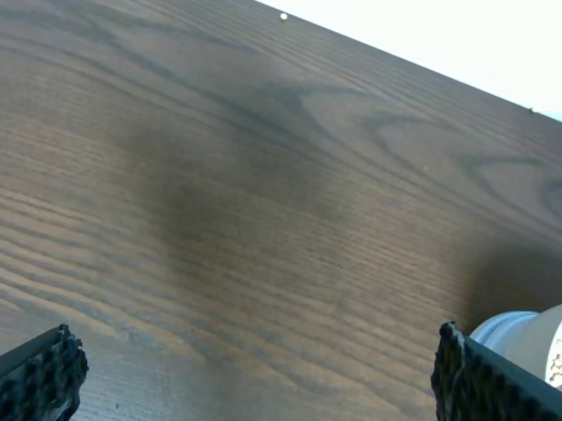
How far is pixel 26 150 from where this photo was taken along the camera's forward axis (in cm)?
30.8

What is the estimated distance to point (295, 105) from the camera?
0.39 meters

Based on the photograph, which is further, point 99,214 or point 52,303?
point 99,214

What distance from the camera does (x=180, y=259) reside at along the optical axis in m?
0.31

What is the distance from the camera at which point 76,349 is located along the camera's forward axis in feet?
0.30

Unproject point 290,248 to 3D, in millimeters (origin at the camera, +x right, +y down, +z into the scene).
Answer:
(8, 32, 340)

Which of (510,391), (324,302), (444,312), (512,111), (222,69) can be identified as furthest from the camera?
(512,111)

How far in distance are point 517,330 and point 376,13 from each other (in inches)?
12.38

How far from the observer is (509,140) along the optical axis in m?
0.45

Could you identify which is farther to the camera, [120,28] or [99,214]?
[120,28]

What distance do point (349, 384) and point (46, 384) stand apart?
0.28m

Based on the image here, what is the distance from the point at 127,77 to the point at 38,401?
329 mm

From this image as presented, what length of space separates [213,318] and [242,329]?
0.077ft

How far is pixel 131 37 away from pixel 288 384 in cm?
33.0

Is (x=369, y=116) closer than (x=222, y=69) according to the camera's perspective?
No

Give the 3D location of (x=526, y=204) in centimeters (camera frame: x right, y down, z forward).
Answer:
(25.2, -0.6, 42.5)

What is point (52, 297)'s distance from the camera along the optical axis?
0.917 feet

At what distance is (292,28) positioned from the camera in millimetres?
421

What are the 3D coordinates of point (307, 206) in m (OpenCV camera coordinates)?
(0.022, -0.004, 0.357)

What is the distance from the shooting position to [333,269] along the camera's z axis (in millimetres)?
344

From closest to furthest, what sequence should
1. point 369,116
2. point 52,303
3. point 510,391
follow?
point 510,391, point 52,303, point 369,116

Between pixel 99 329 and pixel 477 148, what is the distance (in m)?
0.40

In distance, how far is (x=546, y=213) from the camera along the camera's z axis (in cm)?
42.8
